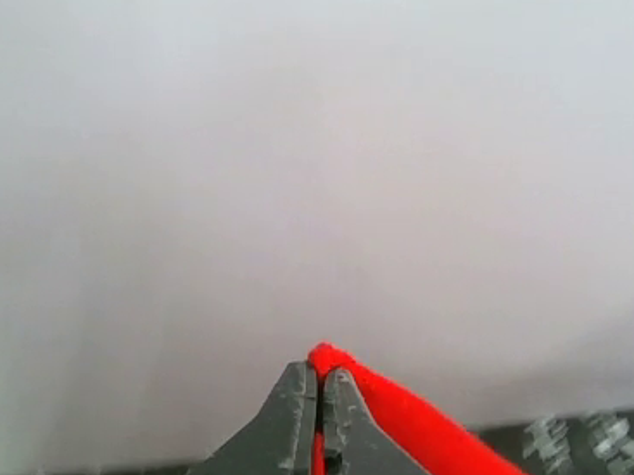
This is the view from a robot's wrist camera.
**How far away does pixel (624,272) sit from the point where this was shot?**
Roughly 19.9 in.

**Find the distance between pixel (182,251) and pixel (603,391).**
21.9 in or so.

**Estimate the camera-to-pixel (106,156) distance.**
Approximately 11.0 in.

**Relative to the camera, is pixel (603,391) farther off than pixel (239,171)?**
yes

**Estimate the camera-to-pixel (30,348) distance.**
It's 14.1 in away.

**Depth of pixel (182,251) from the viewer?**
Looks like 13.2 in.

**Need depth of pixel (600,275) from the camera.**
Its depth is about 19.6 in.

